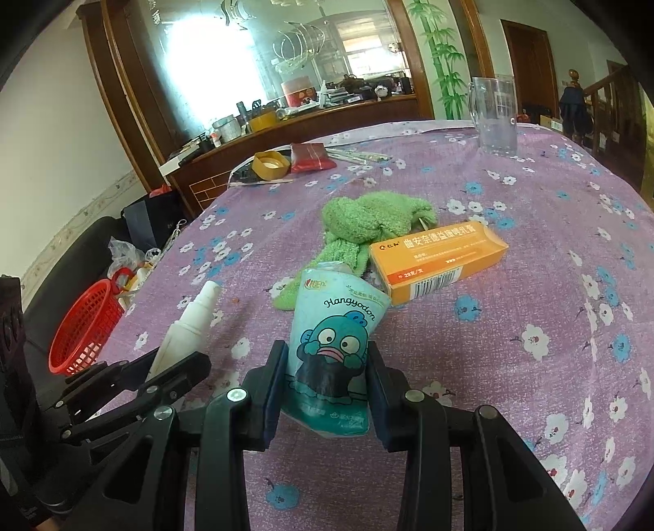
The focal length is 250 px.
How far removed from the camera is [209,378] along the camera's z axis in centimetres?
17.5

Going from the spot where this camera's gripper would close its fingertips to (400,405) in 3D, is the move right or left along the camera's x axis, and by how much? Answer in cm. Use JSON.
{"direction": "right", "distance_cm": 2.5}

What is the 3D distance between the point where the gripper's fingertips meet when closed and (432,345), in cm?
7.1

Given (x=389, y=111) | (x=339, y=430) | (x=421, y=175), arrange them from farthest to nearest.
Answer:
(x=389, y=111) > (x=421, y=175) > (x=339, y=430)

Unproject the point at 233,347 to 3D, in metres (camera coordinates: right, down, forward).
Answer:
(-0.073, 0.054, 0.192)

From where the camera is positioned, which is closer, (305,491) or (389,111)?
(305,491)

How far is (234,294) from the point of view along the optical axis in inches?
9.47

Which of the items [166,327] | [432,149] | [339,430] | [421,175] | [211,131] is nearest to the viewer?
[339,430]

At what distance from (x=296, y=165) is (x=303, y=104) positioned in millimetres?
583

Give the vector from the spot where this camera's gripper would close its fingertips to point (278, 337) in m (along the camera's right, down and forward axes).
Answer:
(-0.035, 0.006, 0.059)

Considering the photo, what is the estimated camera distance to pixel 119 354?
227 millimetres

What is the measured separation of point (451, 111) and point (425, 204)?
855 millimetres

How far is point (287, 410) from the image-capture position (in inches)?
3.81

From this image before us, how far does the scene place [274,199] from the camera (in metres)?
0.399

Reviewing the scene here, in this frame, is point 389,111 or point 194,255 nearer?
point 194,255

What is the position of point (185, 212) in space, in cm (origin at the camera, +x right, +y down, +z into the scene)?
(-74.7, -38.1, 118.9)

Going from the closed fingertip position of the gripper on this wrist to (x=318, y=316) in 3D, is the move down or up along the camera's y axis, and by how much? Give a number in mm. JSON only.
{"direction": "up", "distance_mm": 21}

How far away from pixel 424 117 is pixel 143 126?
4.256 ft

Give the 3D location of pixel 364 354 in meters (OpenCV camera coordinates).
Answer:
(0.018, 0.031, 0.104)

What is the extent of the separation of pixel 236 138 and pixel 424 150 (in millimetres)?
786

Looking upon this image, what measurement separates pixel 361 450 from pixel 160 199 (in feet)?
4.318

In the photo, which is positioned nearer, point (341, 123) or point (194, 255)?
point (194, 255)

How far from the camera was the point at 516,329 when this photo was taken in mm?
128

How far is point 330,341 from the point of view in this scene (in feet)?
0.343

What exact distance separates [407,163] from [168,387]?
0.425m

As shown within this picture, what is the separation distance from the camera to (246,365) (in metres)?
0.176

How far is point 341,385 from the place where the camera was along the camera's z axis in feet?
0.308
